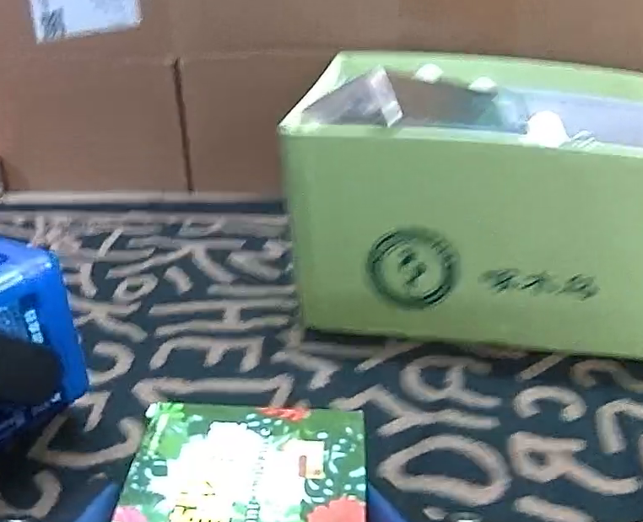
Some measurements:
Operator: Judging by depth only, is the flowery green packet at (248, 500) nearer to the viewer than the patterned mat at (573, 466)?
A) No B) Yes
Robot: B
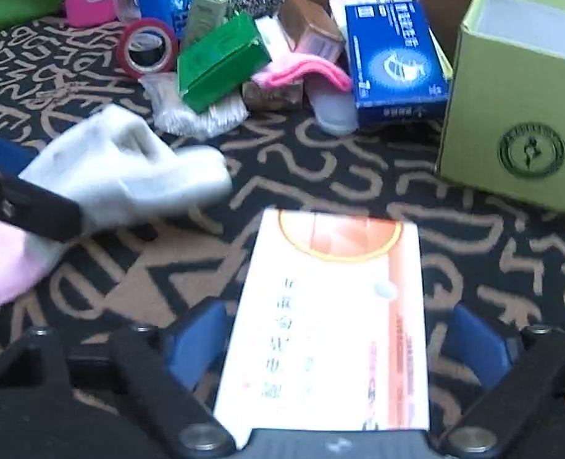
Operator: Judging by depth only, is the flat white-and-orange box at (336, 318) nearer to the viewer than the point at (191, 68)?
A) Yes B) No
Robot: A
